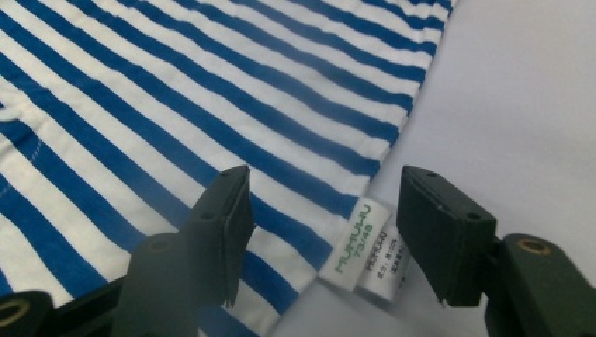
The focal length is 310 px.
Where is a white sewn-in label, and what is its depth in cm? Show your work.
Position in the image: (340, 271)
Edges: (334, 284), (375, 203)
Size in pixels = sqrt((375 - 334)^2 + (284 - 203)^2) = 91 px
Physical size: about 3.1 cm
Depth = focal length * physical size / size in pixels = 310 * 3.1 / 91 = 10.6 cm
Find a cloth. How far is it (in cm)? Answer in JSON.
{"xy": [162, 91], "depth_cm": 14.8}
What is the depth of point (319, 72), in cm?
14.8
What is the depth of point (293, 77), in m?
0.148
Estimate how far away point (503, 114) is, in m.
0.132
